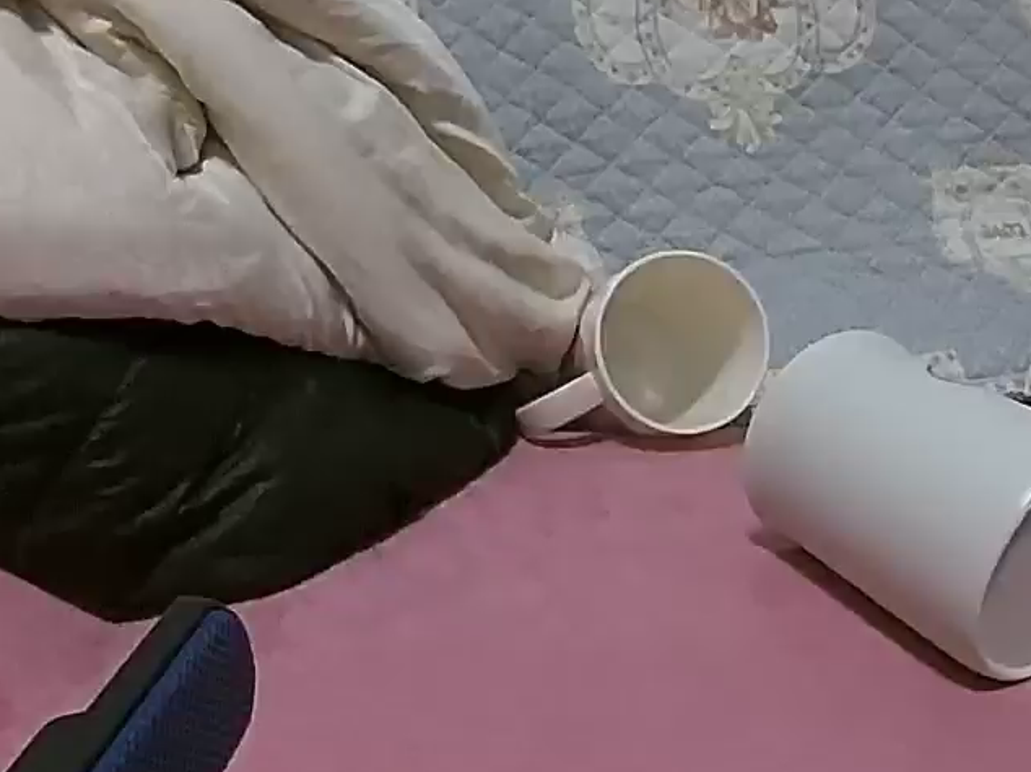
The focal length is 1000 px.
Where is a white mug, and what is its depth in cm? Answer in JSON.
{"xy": [675, 337], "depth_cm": 46.1}
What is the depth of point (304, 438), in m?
0.34
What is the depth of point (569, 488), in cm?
40.2
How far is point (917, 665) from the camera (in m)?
0.28
